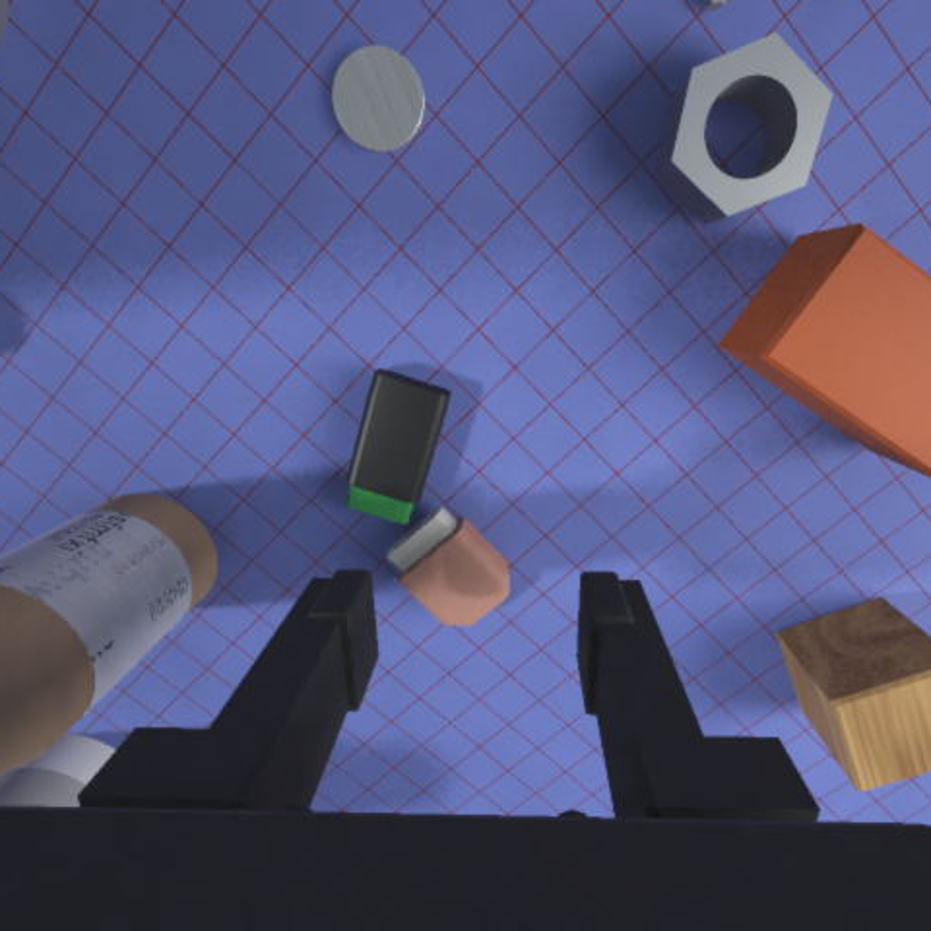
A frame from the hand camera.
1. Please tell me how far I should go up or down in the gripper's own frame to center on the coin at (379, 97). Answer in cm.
up 12.3 cm
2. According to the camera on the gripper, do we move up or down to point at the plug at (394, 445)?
up
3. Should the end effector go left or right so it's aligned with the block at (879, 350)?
right
